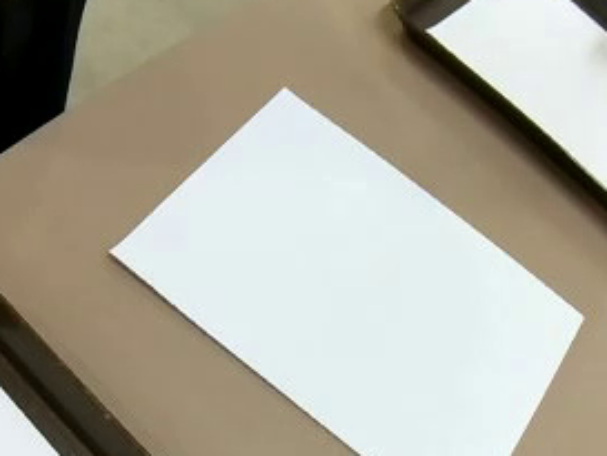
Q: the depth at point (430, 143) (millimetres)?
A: 655 millimetres
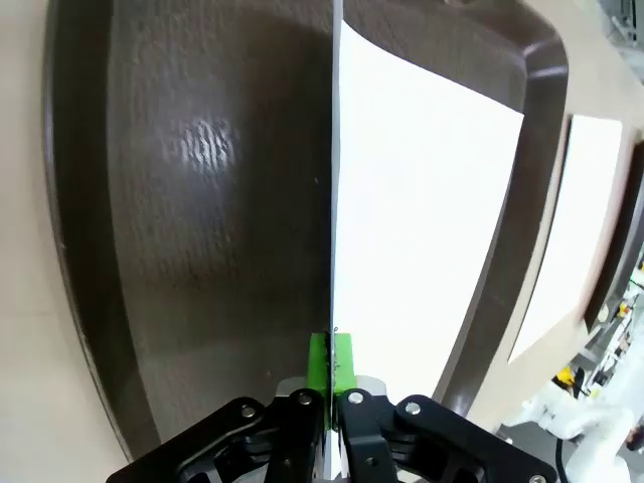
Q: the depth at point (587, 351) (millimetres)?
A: 2020 millimetres
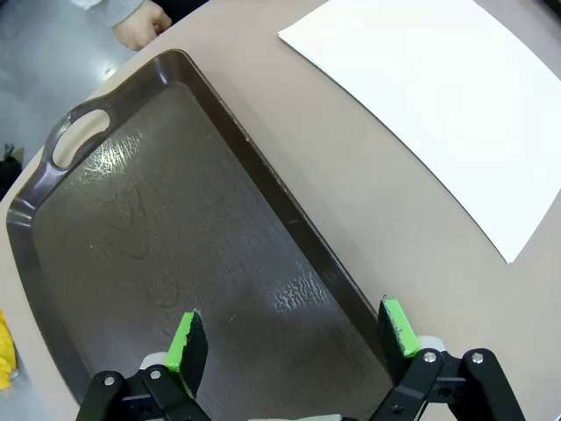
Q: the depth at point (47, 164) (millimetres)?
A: 281 millimetres
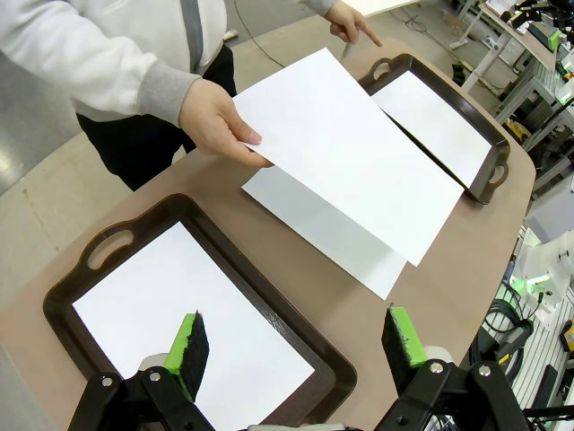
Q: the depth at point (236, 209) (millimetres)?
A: 511 millimetres
